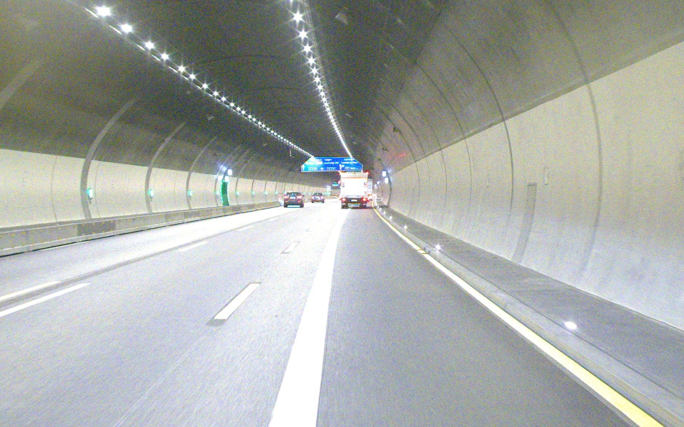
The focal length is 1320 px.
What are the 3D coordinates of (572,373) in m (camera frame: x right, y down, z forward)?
(1.96, 1.35, 11.19)

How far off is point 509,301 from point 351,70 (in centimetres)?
4472

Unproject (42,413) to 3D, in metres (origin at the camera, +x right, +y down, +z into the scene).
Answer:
(-2.04, 1.36, 9.02)

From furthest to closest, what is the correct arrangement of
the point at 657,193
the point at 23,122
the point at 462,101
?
the point at 23,122
the point at 462,101
the point at 657,193

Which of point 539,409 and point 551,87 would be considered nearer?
point 539,409

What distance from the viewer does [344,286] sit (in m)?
21.2

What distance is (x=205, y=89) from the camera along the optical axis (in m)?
75.2

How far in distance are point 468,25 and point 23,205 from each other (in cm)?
2851

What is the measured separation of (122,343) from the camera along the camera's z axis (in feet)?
42.3

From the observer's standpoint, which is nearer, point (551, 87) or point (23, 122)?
point (551, 87)

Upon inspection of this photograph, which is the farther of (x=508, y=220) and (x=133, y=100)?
(x=133, y=100)

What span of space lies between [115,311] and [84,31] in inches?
1210

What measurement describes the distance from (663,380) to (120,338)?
18.6 ft

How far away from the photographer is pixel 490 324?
15.3m

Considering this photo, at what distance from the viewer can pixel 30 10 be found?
127 feet

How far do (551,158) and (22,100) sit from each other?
27.0 m

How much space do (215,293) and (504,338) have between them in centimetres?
636

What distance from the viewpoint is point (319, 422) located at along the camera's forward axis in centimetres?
868

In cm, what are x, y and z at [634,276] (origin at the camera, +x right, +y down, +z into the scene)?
(368, 79, 1655)

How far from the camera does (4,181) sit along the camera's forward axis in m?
49.0

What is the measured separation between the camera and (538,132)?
85.8 feet

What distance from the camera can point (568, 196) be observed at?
22.8 meters

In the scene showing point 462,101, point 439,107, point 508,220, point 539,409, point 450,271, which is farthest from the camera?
point 439,107
